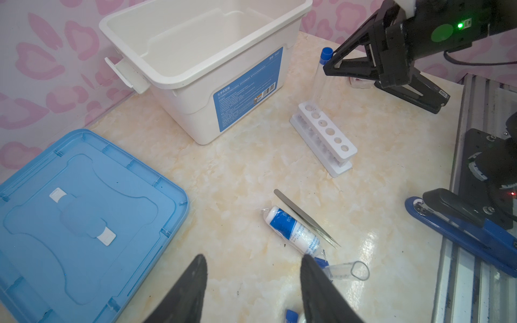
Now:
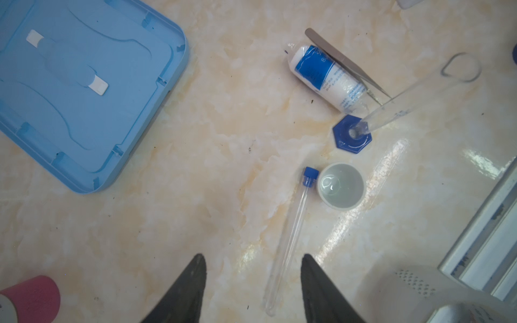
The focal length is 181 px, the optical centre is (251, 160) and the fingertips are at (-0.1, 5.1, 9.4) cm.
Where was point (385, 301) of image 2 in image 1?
out of view
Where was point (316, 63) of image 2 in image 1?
[284, 222]
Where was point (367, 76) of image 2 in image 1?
[320, 227]
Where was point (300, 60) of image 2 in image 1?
[272, 219]
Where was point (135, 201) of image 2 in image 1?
out of view
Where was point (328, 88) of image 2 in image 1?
[295, 240]
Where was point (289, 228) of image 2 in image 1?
out of view
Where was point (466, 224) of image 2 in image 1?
out of view
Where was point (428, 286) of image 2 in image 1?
out of view
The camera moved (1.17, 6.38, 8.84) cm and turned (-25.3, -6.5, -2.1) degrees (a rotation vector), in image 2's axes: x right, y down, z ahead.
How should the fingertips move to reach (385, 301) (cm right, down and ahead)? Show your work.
Same point in image 1: out of view, so can't triangulate
Depth ≈ 18.4 cm
Right of the camera ≈ 13.7 cm
Down from the camera ≈ 13.4 cm
Offset = (right, down, depth) - fingertips = (13.7, 13.4, 18.4) - (-0.1, 5.1, 9.4) = (13.8, 8.3, 9.0) cm
If I closed now, would that point be between the fingertips? no
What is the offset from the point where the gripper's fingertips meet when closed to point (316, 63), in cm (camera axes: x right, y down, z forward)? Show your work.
Same point in image 1: (284, 222)
Lens distortion: small, but non-square pixels can throw off triangulation
Depth ≈ 19.7 cm
Right of the camera ≈ 7.1 cm
Down from the camera ≈ -9.9 cm
Offset = (right, down, depth) - fingertips = (7.1, -9.9, 19.7) - (-0.1, 5.1, 9.4) = (7.2, -15.0, 10.3) cm
If I closed now, would that point be between the fingertips? no
